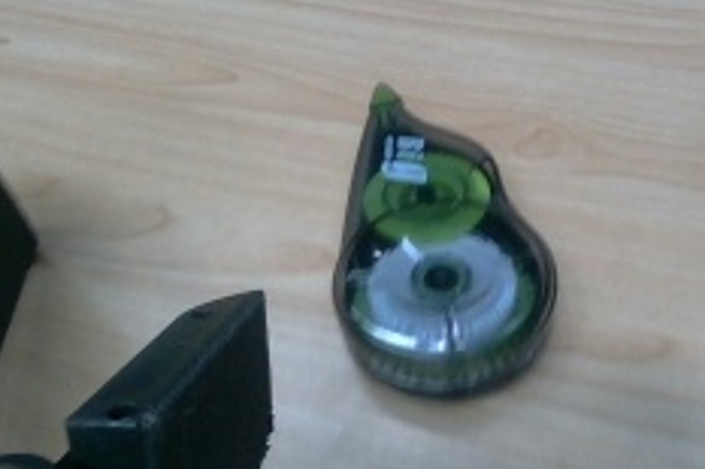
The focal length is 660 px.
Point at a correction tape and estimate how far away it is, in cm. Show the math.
Location: (446, 267)
Edge pixels: (345, 228), (556, 270)
Apparent span = √((556 - 345)² + (270 - 228)²) = 215 px
Real span ≈ 5.1 cm
Distance = focal length × real span / apparent span = 660 × 5.1 / 215 = 15.7 cm
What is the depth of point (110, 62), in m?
0.229
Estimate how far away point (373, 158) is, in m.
0.170
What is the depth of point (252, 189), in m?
0.185
